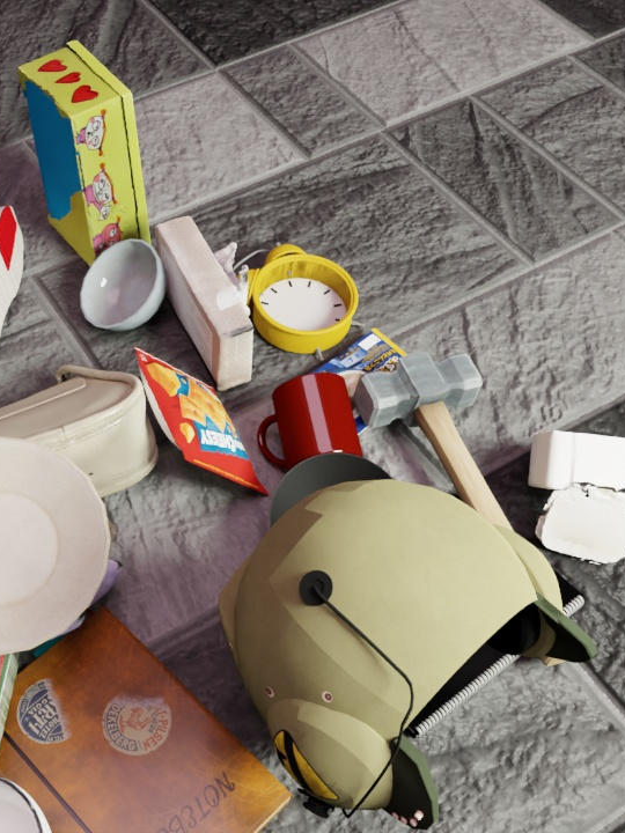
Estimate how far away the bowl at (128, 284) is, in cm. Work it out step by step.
Edge pixels: (123, 239), (123, 331)
Real span ≈ 10.0 cm
Span in the image = 331 − 239 = 92 px
Focal length ≈ 1060 px
Distance = focal length × real span / span in the image = 1060 × 10.0 / 92 = 115.2 cm
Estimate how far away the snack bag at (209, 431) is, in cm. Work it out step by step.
Edge pixels: (136, 349), (265, 495)
Real span ≈ 18.9 cm
Span in the image = √((265 − 136)² + (495 − 349)²) = 195 px
Distance = focal length × real span / span in the image = 1060 × 18.9 / 195 = 102.7 cm
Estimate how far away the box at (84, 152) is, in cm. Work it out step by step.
Edge pixels: (67, 44), (108, 247)
Real span ≈ 23.0 cm
Span in the image = √((108 − 67)² + (247 − 44)²) = 207 px
Distance = focal length × real span / span in the image = 1060 × 23.0 / 207 = 117.8 cm
